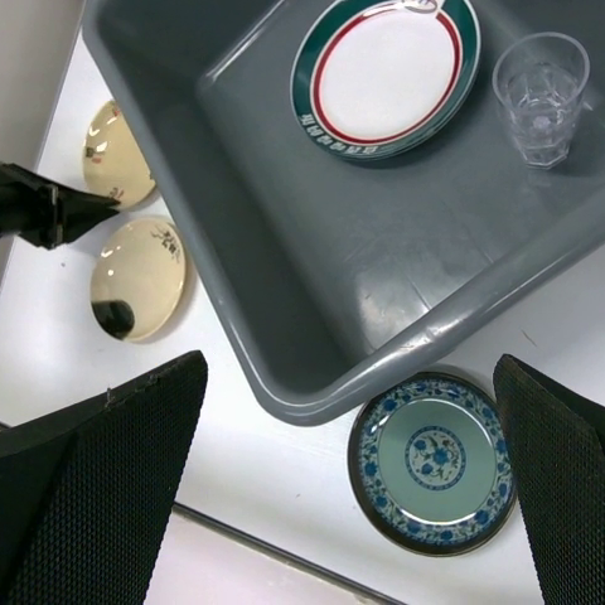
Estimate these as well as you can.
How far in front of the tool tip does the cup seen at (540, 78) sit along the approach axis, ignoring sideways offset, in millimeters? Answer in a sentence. Only counting the approach direction, the cup seen at (540, 78) is forward of the fingertip plane by 283 mm.
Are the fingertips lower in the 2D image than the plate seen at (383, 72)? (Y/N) Y.
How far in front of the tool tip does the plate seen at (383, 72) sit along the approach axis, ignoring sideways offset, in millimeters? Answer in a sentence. Only counting the approach direction, the plate seen at (383, 72) is forward of the fingertip plane by 421 mm.
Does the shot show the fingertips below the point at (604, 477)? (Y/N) N.
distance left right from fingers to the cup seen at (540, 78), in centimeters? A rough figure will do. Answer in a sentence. The arm's lateral step to align the jaws with the cup seen at (540, 78) is 13 cm right.
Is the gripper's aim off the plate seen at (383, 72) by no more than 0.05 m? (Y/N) N
